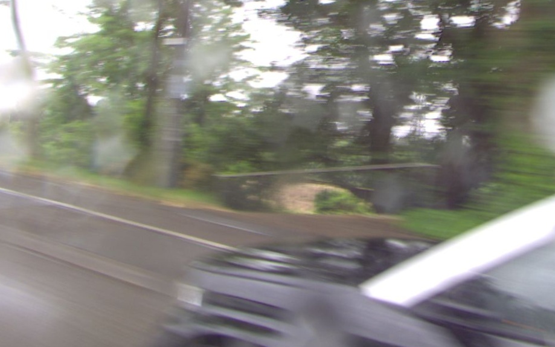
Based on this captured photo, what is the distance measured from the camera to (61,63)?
37.7m

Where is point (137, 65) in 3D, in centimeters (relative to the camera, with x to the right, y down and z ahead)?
(-817, -625, 3690)

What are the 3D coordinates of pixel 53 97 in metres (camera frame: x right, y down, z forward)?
(-12.99, -4.40, 37.15)

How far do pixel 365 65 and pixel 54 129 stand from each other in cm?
2707

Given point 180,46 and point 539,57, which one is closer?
point 539,57

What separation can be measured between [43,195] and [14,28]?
572 cm

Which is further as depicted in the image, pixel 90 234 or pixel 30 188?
pixel 30 188

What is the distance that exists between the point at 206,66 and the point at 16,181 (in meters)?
25.1

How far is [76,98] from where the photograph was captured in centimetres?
3873

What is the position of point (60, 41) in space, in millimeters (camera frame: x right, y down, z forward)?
(-12703, -7605, 37319)

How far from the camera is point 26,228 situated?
27.1ft

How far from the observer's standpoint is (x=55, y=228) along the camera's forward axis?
27.6 feet

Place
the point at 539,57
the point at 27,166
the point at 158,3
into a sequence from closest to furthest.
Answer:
the point at 539,57 < the point at 27,166 < the point at 158,3

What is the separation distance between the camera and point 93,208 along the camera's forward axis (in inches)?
394

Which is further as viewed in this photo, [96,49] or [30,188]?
[96,49]

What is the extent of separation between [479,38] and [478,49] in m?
0.54

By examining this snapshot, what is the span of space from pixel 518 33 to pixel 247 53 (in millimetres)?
31159

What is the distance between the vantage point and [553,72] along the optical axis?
7.82 m

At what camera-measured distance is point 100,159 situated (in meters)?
24.2

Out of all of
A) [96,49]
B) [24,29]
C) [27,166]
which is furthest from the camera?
[96,49]

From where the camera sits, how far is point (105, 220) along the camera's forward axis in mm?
9078

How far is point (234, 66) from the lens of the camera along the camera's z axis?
1513 inches

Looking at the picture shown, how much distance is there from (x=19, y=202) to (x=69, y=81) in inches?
1179
